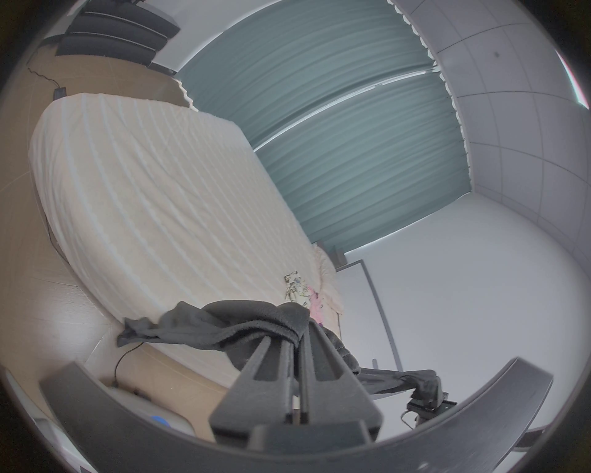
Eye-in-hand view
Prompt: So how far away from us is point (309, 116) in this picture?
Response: 1.451 m

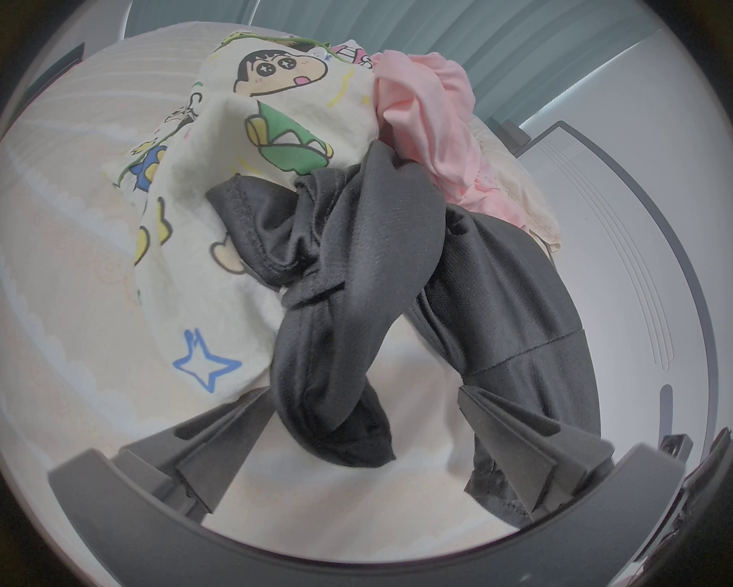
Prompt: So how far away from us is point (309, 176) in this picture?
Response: 0.085 m

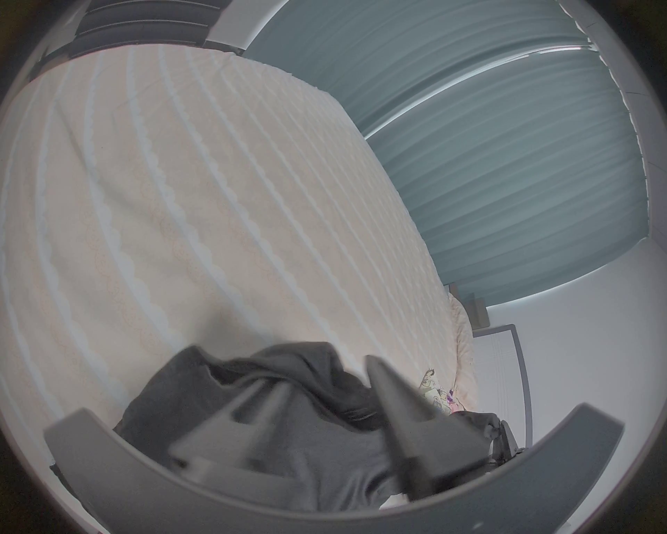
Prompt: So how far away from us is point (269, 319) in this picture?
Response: 0.209 m

